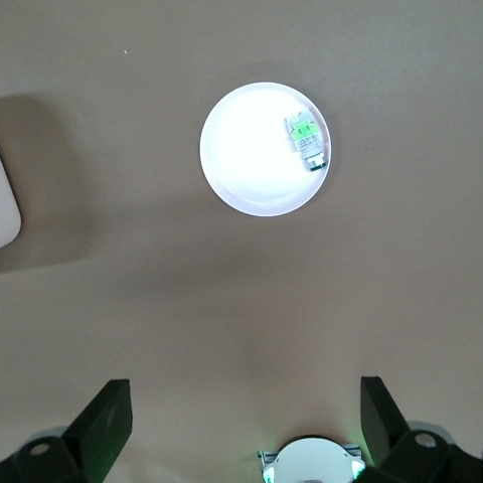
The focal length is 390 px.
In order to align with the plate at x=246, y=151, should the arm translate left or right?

left

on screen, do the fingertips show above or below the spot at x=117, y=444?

above

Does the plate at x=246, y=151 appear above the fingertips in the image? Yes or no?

yes

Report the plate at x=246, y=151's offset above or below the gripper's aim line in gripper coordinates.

up: 14.4 cm

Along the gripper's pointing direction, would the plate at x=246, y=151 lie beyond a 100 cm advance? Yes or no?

no

